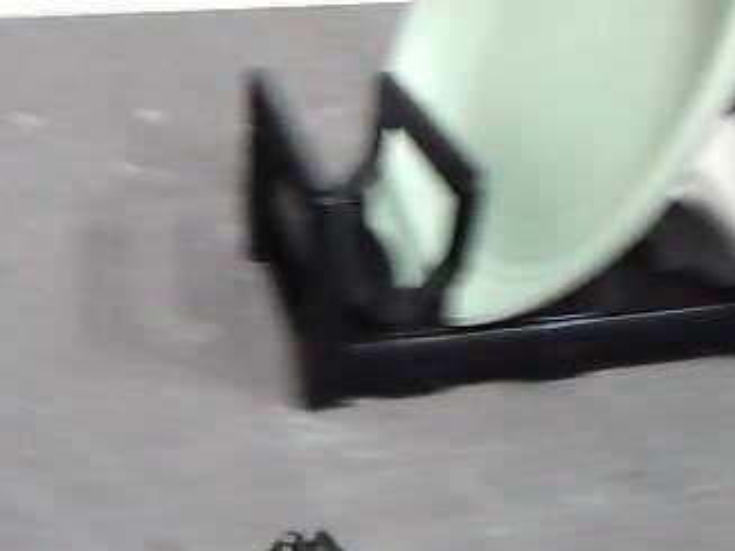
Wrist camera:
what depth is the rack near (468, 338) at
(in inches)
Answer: 13.8 in
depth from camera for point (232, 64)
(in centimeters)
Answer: 63.0 cm
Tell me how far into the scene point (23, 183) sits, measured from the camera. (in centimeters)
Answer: 47.1 cm
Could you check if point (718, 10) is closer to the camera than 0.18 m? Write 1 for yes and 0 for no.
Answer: 0
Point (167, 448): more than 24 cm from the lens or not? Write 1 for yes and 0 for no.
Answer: 1
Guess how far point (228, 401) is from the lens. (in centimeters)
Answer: 33.9 cm
